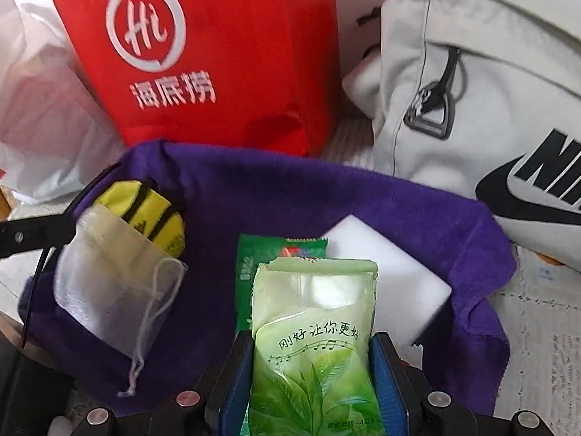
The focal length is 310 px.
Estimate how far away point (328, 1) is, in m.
0.187
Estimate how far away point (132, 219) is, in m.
0.224
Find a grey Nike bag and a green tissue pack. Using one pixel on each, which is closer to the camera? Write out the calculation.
Grey Nike bag: pixel (490, 101), depth ≈ 14.9 cm
Green tissue pack: pixel (313, 403), depth ≈ 9.8 cm
Depths: 9.8 < 14.9
Closer: green tissue pack
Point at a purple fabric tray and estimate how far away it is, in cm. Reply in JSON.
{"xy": [235, 191], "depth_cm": 24.9}
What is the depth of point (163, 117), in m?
0.238
